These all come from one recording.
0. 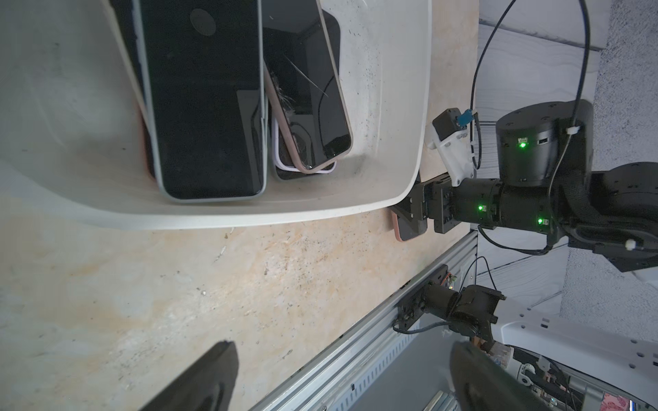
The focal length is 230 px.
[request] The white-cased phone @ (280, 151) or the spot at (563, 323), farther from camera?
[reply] The spot at (563, 323).
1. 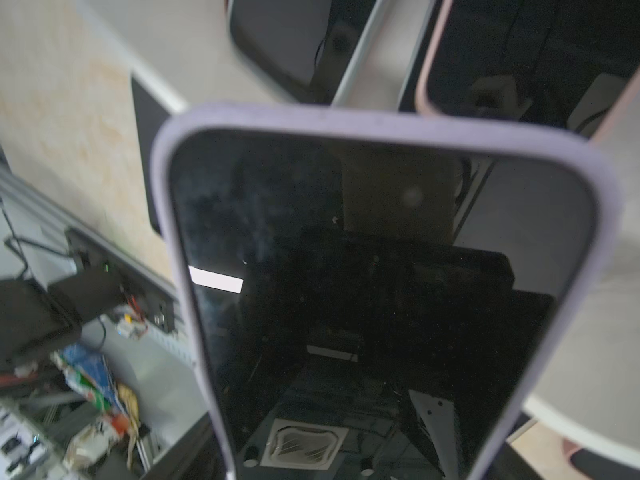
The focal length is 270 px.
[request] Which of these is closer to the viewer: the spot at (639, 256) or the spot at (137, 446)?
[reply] The spot at (639, 256).
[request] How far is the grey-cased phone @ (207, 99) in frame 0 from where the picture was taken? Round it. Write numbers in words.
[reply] Seventeen centimetres.
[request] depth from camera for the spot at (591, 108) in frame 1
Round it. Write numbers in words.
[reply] Nine centimetres.
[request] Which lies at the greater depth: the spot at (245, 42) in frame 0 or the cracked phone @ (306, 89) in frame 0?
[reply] The cracked phone @ (306, 89) in frame 0.
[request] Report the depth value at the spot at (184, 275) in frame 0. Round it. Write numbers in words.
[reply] Twenty-one centimetres.
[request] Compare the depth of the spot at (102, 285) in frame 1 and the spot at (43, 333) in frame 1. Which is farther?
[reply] The spot at (102, 285) in frame 1.
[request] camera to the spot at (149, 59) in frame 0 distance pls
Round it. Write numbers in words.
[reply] Fourteen centimetres.
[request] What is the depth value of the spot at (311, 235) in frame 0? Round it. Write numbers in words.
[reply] Thirty centimetres.
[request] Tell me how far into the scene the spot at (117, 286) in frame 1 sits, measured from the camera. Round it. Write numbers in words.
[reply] Thirty-eight centimetres.
